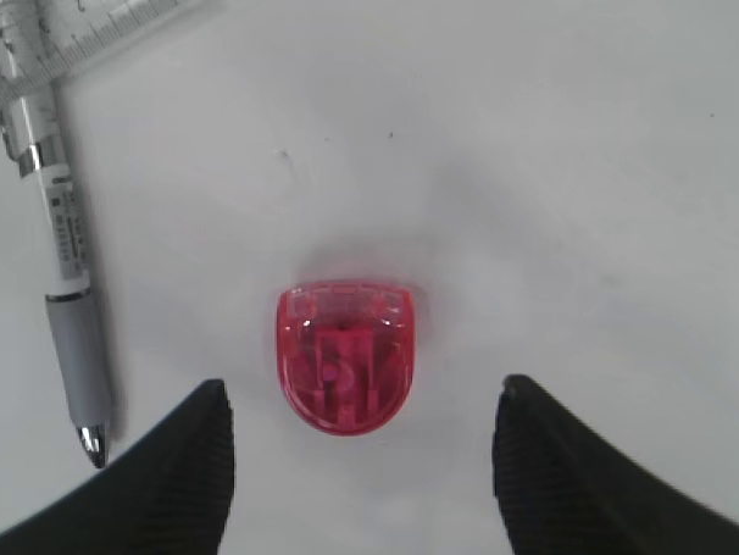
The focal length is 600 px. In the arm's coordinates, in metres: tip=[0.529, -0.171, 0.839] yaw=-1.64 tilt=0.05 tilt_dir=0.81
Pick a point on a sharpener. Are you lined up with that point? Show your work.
Sharpener: pixel (344, 355)
Going straight down, the gripper lands at: (362, 312)
Offset right in the image ≈ -0.004 m
Offset up in the image ≈ -0.011 m
Image right, in the arm's axes = (cos(yaw), sin(yaw)) = (cos(-1.64), sin(-1.64)) = (-0.069, -0.998)
Image up, in the arm's axes = (-sin(yaw), cos(yaw)) = (0.998, -0.069)
Move = offset right × image right + offset up × image up = -0.004 × (-0.069, -0.998) + (-0.011) × (0.998, -0.069) = (-0.011, 0.005) m
New position = tip + move = (0.529, -0.171) + (-0.011, 0.005) = (0.518, -0.166) m
Distance to move = √((-0.011)² + 0.005²) = 0.012 m
Lined up (within 0.02 m)? 0.012 < 0.02, so yes
